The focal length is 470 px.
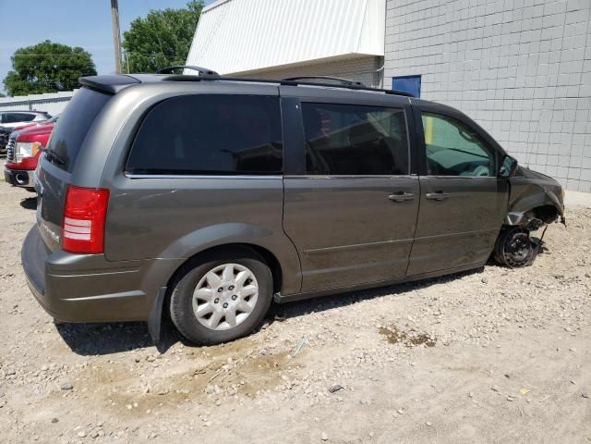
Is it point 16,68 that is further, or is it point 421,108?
point 16,68

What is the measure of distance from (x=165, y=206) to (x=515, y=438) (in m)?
2.46

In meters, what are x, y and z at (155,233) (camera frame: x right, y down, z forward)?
(-0.90, 0.07, 3.04)

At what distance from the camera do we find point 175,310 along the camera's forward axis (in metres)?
3.28

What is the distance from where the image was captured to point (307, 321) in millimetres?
3963

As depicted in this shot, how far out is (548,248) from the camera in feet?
19.7

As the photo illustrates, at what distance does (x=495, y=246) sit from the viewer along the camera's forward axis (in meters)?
5.18

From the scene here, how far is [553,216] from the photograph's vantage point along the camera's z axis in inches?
207

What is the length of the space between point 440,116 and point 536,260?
2461 millimetres

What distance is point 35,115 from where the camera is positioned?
19.0 meters

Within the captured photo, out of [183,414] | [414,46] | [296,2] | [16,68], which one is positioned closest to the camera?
[183,414]

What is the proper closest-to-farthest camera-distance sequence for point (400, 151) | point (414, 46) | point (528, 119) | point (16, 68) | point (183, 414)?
point (183, 414), point (400, 151), point (528, 119), point (414, 46), point (16, 68)

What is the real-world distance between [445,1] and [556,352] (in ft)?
30.2

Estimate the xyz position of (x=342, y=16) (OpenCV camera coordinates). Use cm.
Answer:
(125, -551, 1270)

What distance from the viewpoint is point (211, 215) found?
3184 mm

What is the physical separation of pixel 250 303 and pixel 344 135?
4.91 ft

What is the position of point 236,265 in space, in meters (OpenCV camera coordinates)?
(-0.42, 0.31, 3.39)

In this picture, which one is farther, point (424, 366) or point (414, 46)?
point (414, 46)

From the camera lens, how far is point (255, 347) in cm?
354

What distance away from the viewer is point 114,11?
15648 mm

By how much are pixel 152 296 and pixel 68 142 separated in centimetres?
119

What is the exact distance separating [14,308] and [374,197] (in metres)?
3.23
